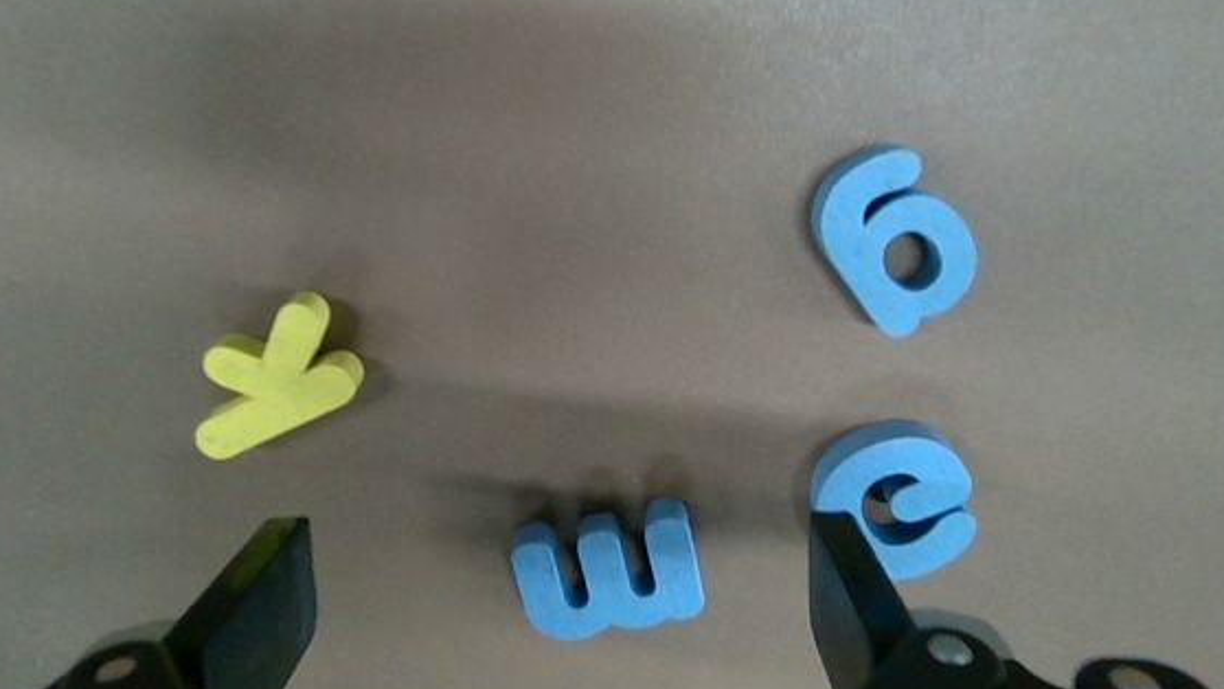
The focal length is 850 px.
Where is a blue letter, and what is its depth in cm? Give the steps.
Position in the image: (608, 567)
Edge pixels: (518, 587), (697, 555)
Size in the image = sqrt((697 - 518)^2 + (587 - 555)^2) = 182 px
Physical size ≈ 3.7 cm
Distance = focal length * physical size / size in the image = 850 * 3.7 / 182 = 17.3 cm
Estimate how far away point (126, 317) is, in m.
0.16
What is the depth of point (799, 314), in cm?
16.4
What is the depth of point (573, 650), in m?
0.18
